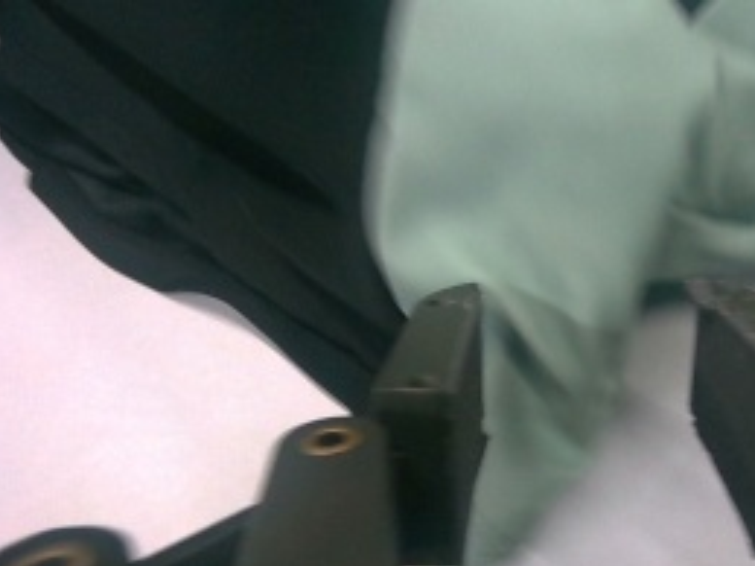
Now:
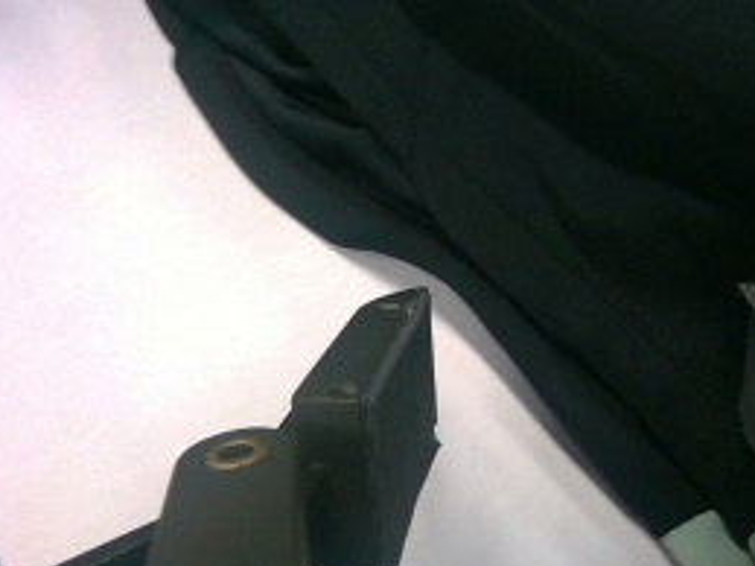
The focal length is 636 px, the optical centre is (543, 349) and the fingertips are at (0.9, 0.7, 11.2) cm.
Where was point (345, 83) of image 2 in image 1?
[140, 167]
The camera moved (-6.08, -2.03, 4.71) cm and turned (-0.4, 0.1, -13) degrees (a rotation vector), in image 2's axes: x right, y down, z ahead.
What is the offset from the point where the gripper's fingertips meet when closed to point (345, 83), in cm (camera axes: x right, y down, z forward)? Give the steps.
Match in image 1: (140, 167)
Lens distortion: small
Corrected for the turn = (140, 167) rotated by (0.4, -0.1, 13) degrees = (189, 76)
Parallax in x = 189 - 345 = -156 px
Pixels from centre = 189 - 543 = -354 px
Depth = (focal length × move right - pixels from centre × move ahead) / parallax = (636 × (-6.08) - (-354) × 4.71) / (-156) = (-3866.88 - (-1667.34)) / (-156) = -2199.54 / (-156) = 14.1 cm
Right of the camera = (x - centre x) × depth / focal length = (345 - 543) × 14.1 / 636 = -4.4 cm
Down from the camera = (y - centre y) × depth / focal length = (83 - 349) × 14.1 / 636 = -5.9 cm
Offset = (right, down, depth) - fingertips = (-4.4, -5.9, 14.1) - (0.9, 0.7, 11.2) = (-5.3, -6.6, 2.9) cm
Would the fingertips close on that exact spot? no
